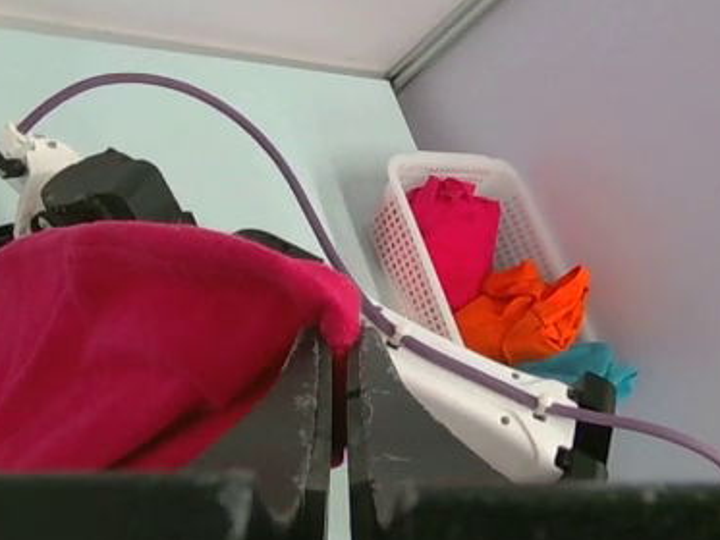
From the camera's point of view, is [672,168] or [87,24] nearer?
[87,24]

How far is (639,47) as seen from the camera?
0.906 metres

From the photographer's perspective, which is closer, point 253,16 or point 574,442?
point 574,442

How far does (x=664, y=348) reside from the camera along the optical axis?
915 mm

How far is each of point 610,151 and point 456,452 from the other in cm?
92.7

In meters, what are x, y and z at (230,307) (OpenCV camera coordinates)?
(-0.029, 0.008, 0.169)

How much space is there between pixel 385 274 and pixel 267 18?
13.89 inches

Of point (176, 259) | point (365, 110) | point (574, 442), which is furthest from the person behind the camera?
point (365, 110)

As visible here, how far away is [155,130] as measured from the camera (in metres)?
0.819

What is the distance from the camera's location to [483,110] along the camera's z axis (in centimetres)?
107.9

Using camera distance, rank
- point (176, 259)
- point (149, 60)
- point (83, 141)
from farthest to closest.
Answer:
point (149, 60) > point (83, 141) > point (176, 259)

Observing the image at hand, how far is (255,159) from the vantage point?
89.6 centimetres

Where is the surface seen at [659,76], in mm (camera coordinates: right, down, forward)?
(356, -231, 894)

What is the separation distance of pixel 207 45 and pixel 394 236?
33.4cm

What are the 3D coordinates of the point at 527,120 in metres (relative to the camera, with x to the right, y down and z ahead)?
(0.229, -0.205, 1.030)

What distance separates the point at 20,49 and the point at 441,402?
58.5 cm

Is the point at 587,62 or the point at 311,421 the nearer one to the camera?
the point at 311,421

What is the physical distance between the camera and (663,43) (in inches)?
34.91

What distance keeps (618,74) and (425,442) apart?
0.936m

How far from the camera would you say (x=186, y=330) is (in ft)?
0.566

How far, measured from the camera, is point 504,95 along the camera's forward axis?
1.052 metres

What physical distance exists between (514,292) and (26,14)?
2.101ft

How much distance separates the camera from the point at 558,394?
1.539 ft
